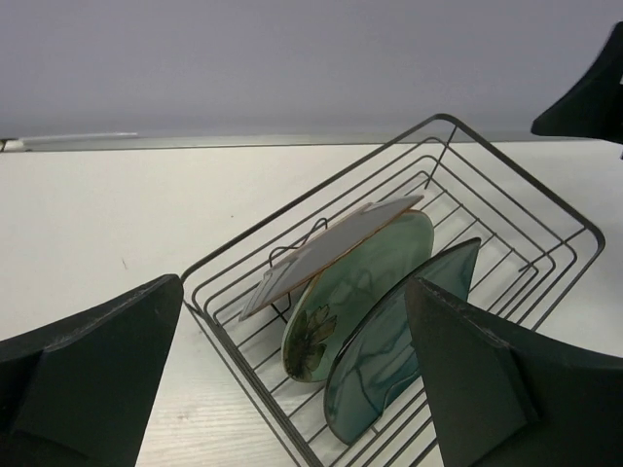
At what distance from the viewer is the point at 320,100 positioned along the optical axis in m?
0.559

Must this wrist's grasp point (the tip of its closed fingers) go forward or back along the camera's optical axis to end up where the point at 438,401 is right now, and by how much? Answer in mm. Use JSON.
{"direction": "back", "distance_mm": 35}

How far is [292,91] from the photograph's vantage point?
0.539 meters

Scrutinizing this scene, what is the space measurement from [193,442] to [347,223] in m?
0.273

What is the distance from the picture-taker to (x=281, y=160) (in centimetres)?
57.9

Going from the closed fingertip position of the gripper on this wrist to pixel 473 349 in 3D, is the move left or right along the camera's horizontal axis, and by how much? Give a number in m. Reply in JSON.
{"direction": "right", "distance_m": 0.045}

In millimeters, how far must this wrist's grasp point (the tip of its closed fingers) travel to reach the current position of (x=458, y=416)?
74

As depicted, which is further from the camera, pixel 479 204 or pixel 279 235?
pixel 479 204

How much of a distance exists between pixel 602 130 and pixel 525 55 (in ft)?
0.780

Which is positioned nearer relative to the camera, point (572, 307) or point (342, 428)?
point (342, 428)

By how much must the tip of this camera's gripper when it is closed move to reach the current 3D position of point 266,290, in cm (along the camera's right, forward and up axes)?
(-3.1, 19.3, -2.8)

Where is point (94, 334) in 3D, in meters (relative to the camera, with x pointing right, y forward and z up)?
(-0.050, 0.089, -0.022)

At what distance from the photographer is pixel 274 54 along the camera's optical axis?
483 mm

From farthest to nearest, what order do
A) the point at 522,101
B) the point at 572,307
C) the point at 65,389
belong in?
the point at 522,101, the point at 572,307, the point at 65,389

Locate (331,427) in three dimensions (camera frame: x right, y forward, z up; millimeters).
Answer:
(21, 334, -166)

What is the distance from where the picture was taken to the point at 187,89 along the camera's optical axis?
515 millimetres

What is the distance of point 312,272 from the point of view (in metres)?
0.296

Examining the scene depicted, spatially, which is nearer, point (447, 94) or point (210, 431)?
point (210, 431)

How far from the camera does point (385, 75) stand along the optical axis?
53.0 cm

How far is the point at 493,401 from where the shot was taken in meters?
0.081

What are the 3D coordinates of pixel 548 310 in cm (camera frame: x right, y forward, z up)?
(30.6, 47.7, -9.0)

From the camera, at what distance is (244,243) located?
50.3cm

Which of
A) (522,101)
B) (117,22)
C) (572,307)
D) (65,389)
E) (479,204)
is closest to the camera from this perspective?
(65,389)

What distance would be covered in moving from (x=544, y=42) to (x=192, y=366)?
2.008ft

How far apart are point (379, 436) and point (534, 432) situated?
0.370 metres

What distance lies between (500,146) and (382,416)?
1.584ft

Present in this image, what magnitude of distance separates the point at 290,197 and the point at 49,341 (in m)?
0.473
